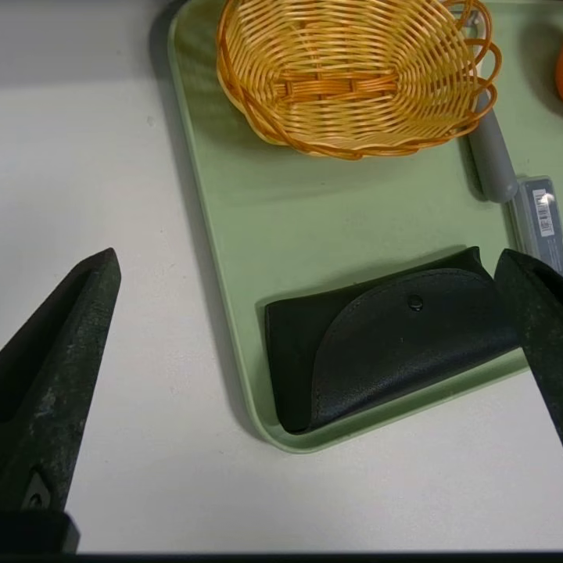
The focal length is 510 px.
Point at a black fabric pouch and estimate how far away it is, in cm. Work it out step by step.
Location: (376, 338)
Edge pixels: (365, 282), (403, 395)
Size in the image = √((403 - 365)² + (395 - 282)²) = 119 px
Actual size ≈ 6.6 cm
Distance from the camera = focal length × actual size / size in the image = 510 × 6.6 / 119 = 28.3 cm
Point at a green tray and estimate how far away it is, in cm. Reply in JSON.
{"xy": [320, 221], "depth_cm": 31.0}
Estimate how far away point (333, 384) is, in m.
0.263
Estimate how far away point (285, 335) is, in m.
0.278
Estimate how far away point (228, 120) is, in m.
0.295
